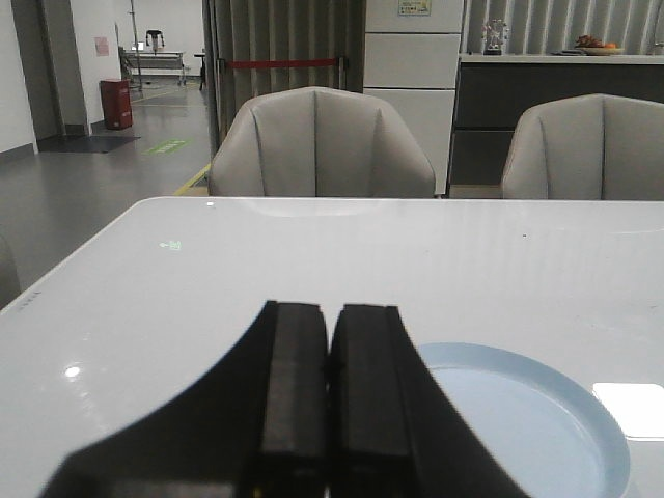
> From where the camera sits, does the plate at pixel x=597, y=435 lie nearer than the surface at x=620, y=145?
Yes
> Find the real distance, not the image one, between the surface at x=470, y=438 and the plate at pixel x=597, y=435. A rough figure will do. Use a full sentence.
Measured point to point, the surface at x=470, y=438 and the plate at pixel x=597, y=435 are 36 centimeters apart.
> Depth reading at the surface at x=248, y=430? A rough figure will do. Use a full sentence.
The distance from the camera to the surface at x=248, y=430 comes out to 7 centimeters.
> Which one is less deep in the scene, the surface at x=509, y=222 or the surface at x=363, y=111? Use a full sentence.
Comparing the surface at x=509, y=222 with the surface at x=363, y=111, the nearer to the camera is the surface at x=509, y=222.
